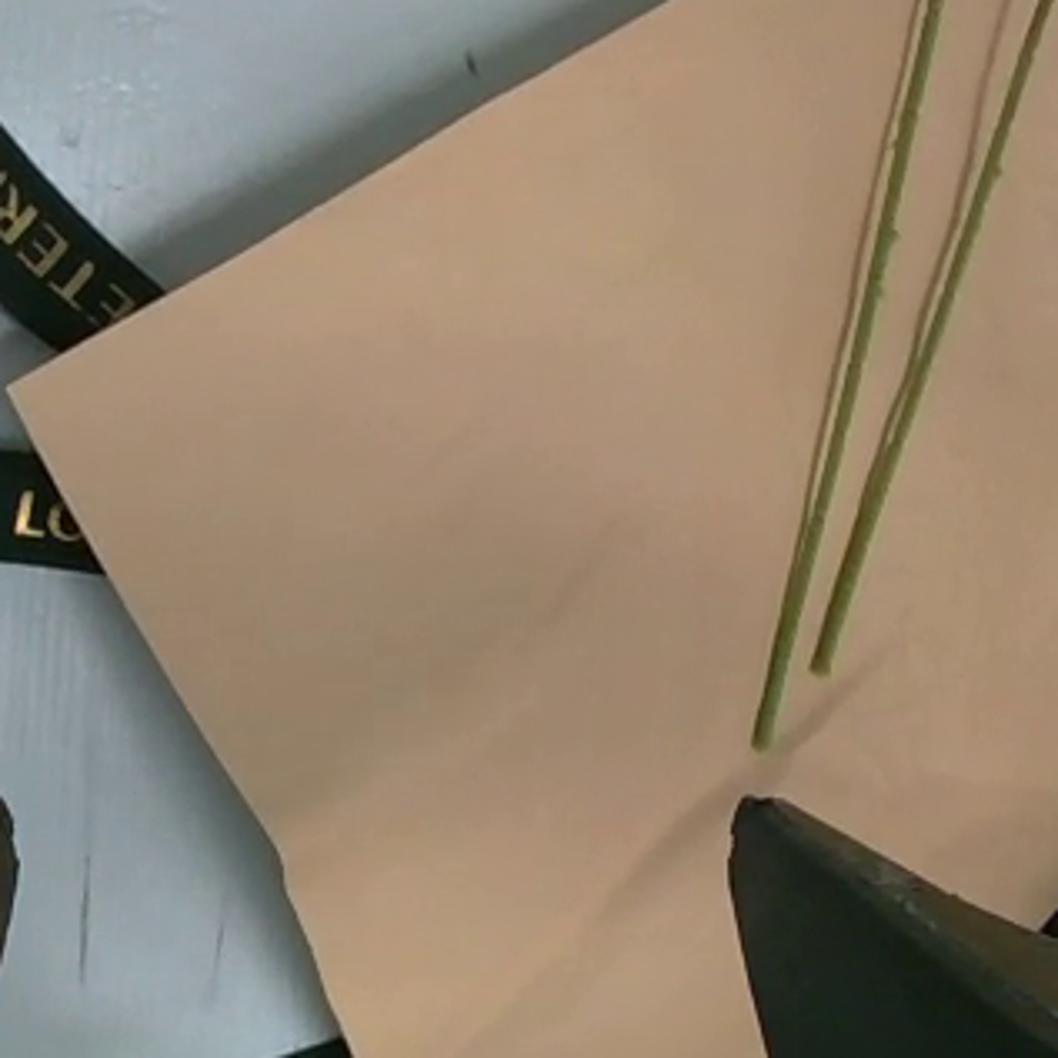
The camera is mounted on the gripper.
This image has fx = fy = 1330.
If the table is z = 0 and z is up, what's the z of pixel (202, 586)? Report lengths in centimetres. 1.6
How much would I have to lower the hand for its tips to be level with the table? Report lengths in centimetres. 15.2
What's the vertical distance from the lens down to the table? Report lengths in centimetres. 25.4
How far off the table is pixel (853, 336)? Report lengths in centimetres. 0.0
